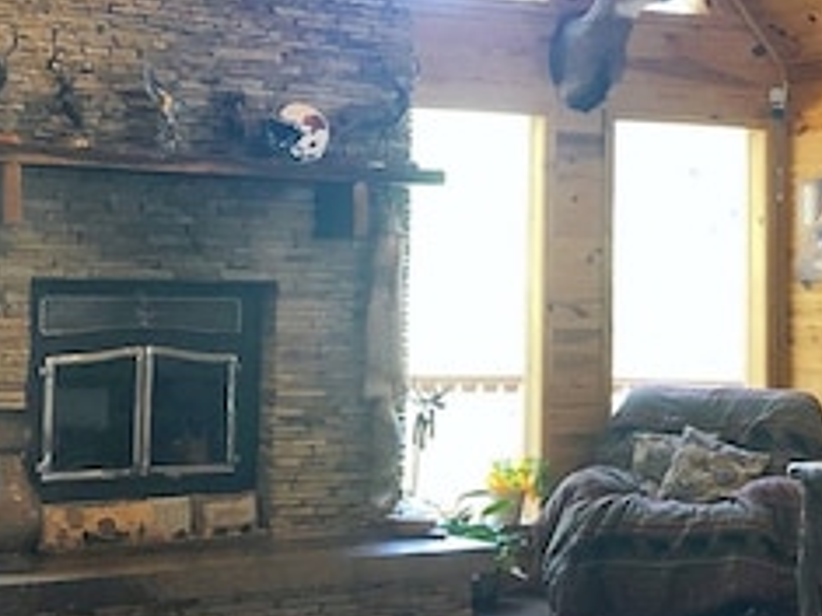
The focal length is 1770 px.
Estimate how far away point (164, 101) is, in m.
6.398
